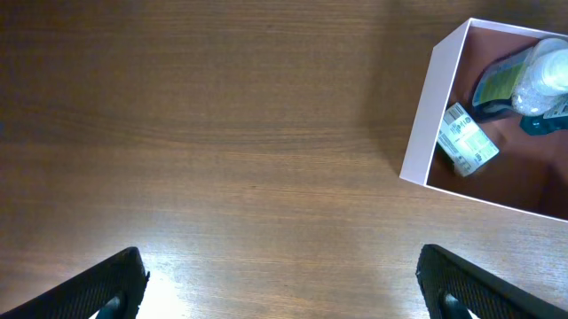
[request] Estimate depth: the surface at (114, 283).
A. 8 cm
B. 2 cm
C. 4 cm
D. 1 cm
[reply] A
[request] For this image, determine the depth of the surface at (460, 280).
A. 12 cm
B. 31 cm
C. 19 cm
D. 7 cm
[reply] D
[request] How far is the surface at (114, 283) to the surface at (119, 91)?
A. 119 cm
B. 74 cm
C. 46 cm
[reply] C
